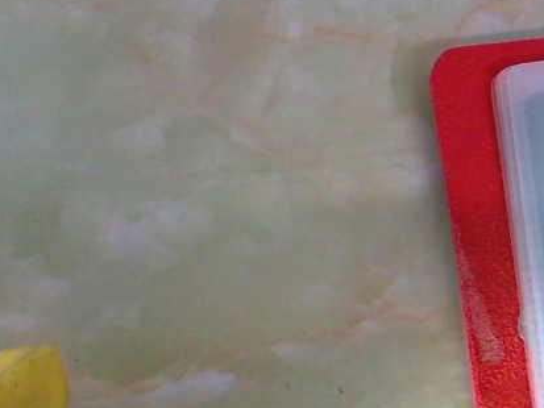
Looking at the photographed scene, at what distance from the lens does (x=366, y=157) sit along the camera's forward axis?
101mm

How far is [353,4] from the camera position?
0.103 metres

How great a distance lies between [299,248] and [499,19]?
0.063 meters

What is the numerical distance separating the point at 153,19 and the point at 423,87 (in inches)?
2.20

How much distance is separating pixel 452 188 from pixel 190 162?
0.169 feet

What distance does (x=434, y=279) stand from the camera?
0.100 m

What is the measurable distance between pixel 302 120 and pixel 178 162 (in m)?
0.026

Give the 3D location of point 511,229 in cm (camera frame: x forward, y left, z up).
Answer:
(9.8, -4.7, -0.5)

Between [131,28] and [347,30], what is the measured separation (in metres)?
0.043

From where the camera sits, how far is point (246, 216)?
101mm

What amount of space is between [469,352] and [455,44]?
2.42 inches

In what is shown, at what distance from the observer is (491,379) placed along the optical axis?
97 mm

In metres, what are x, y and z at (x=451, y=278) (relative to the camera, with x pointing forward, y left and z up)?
(0.100, -0.035, -0.015)

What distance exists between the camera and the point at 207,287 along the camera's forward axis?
0.101 metres

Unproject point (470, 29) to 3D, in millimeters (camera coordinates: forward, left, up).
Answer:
(102, -41, 36)

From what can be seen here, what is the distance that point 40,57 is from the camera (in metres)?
0.104

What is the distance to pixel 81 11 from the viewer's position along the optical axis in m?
0.104

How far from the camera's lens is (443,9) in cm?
10.2
